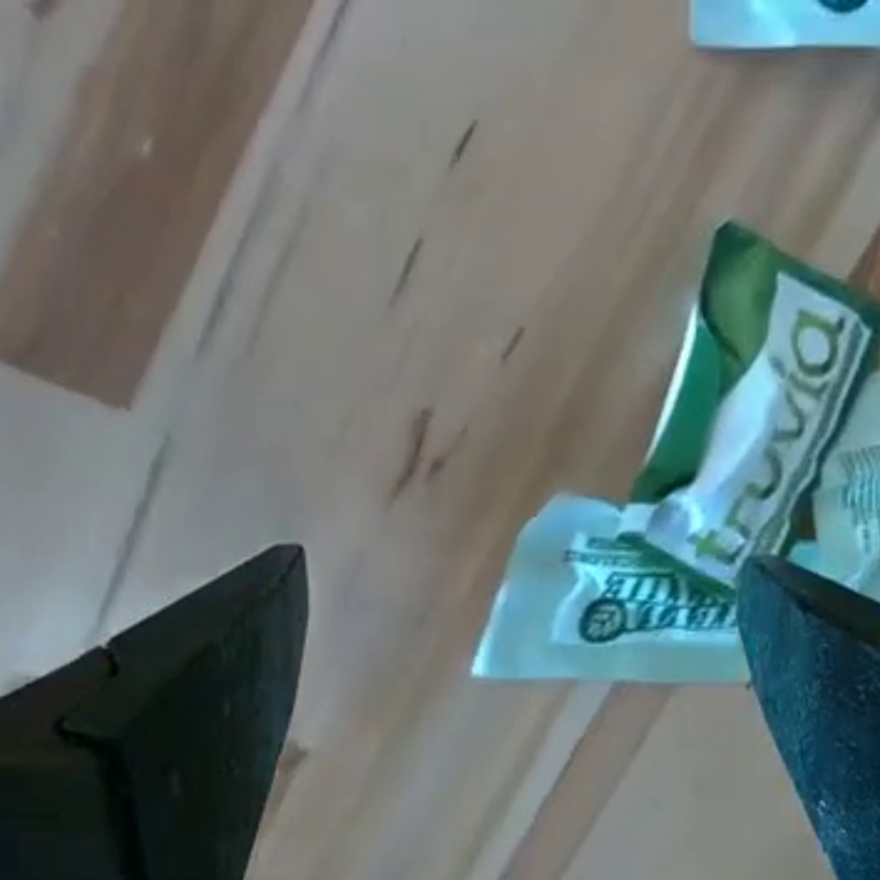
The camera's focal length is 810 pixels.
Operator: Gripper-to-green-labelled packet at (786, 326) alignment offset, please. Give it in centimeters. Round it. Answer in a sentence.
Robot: The end effector points straight at the green-labelled packet at (786, 326) after shifting 4 centimetres right and 3 centimetres up.
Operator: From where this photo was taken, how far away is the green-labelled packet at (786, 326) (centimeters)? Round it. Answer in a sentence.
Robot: The distance between the lens and the green-labelled packet at (786, 326) is 12 centimetres.
